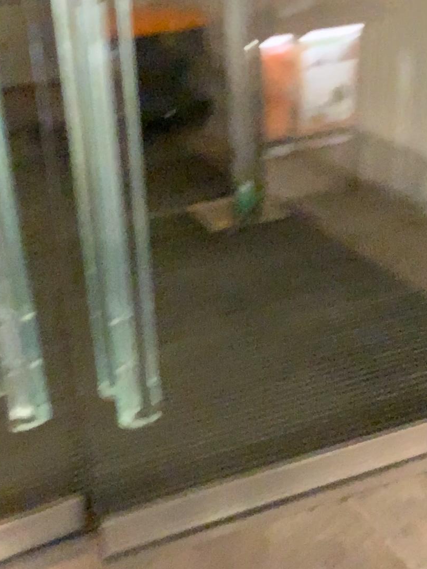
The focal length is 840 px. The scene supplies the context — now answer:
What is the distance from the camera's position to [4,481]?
7.87 ft

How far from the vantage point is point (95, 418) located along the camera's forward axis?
2629mm

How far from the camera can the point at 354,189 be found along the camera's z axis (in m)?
4.50

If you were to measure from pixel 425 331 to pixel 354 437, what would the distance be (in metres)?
0.73

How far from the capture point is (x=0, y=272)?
184cm

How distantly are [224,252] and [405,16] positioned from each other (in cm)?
128

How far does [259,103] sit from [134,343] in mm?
3282

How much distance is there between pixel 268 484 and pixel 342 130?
2.65m

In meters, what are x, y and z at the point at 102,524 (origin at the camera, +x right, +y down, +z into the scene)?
(-0.28, 0.61, 2.12)

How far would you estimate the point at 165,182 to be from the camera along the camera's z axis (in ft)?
15.5

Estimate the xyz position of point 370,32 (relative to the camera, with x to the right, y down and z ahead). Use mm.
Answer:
(722, -1162, 4000)

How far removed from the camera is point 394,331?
3124 millimetres

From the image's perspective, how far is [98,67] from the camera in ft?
5.21

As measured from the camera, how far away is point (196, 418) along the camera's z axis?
266 centimetres

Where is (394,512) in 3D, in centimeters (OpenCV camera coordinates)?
(47, 60, 221)

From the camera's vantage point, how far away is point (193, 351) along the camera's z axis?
304 centimetres
